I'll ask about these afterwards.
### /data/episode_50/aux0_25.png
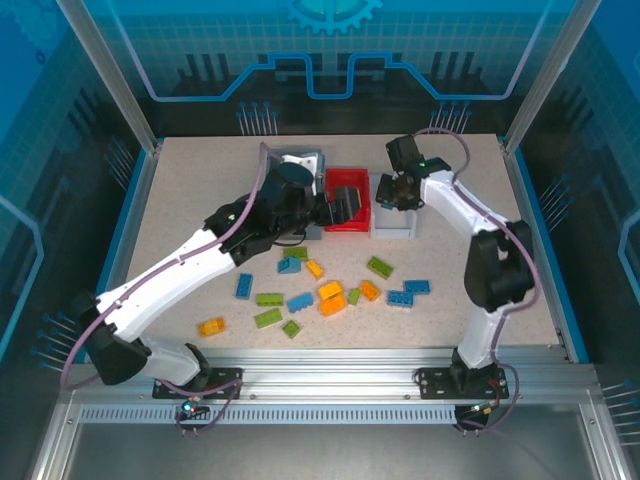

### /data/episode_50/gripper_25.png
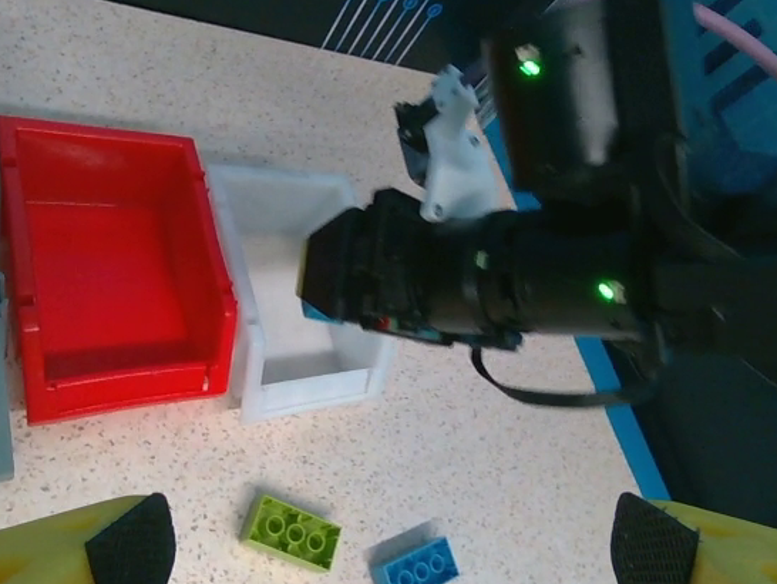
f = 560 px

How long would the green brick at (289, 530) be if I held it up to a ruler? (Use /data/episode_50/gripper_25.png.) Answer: 6.7 cm, roughly.
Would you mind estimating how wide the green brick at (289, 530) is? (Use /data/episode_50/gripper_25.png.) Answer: 3.4 cm, roughly.
